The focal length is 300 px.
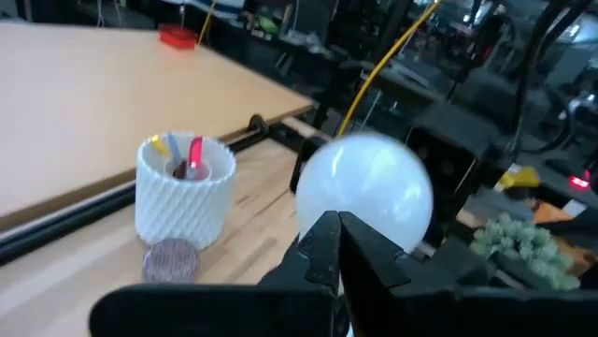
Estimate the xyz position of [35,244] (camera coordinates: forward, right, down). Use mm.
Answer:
(340, -303, 83)

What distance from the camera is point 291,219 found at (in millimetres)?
529

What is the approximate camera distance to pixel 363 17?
3.023 meters

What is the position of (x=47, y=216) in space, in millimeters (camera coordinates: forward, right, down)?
(376, -320, 57)

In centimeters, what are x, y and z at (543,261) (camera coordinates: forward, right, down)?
(45.4, 36.7, 13.7)

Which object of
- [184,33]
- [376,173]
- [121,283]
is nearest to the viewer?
[376,173]

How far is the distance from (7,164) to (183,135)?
0.893ft

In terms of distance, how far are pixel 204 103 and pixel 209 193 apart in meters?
0.514

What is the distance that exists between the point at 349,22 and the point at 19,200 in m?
3.177

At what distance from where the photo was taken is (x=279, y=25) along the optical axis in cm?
211.3

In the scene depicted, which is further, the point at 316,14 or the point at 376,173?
the point at 316,14

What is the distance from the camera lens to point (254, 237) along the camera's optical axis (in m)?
0.468

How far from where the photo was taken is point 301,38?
2187mm

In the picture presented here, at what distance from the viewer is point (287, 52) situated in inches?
78.99

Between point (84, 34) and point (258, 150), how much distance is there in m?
0.744

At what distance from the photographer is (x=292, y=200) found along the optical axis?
1.888 ft

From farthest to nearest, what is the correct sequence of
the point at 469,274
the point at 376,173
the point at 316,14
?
the point at 316,14 → the point at 469,274 → the point at 376,173

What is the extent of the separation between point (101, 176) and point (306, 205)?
0.465 meters

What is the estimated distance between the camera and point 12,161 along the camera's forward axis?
1.439 ft

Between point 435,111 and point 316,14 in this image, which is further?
point 316,14

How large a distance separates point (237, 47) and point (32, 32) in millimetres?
1689

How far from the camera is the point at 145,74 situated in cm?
83.7

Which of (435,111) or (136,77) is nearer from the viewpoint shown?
(435,111)
